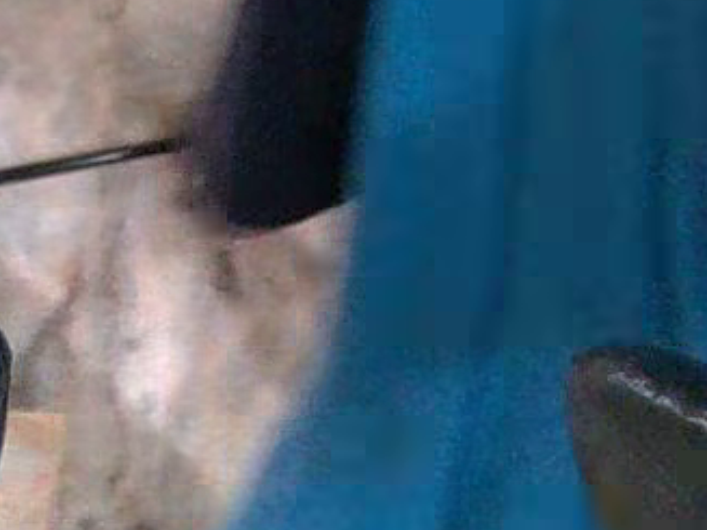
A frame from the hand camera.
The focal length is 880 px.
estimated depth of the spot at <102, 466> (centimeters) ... 75
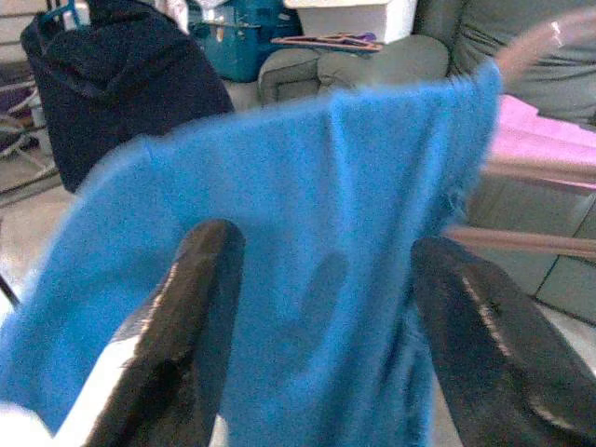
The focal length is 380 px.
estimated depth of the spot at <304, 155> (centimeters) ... 13
